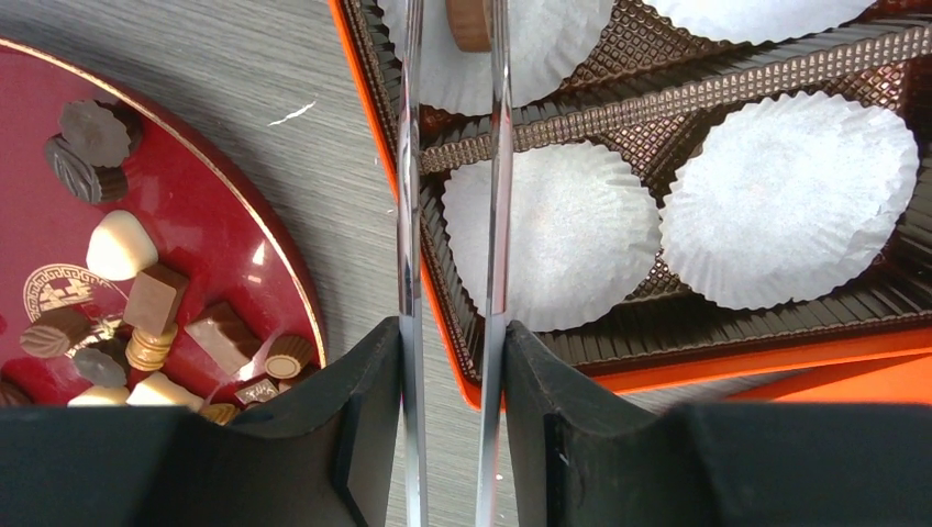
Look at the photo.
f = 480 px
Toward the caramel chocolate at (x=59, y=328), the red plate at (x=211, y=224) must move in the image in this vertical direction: down.
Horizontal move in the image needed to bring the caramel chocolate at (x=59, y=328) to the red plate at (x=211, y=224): right.
